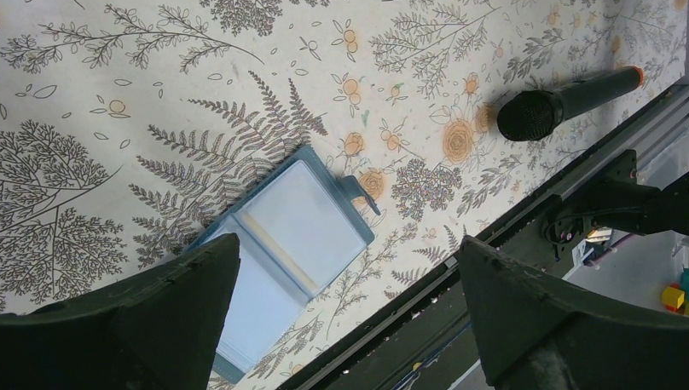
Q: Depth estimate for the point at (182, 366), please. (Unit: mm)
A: About 100 millimeters.
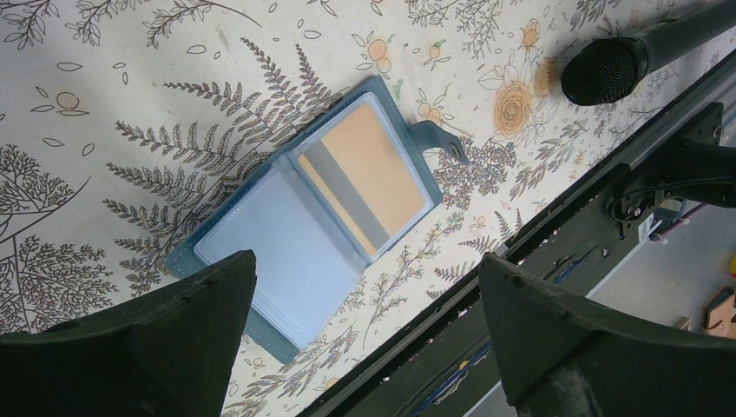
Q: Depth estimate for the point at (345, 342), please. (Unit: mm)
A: About 276 millimeters.
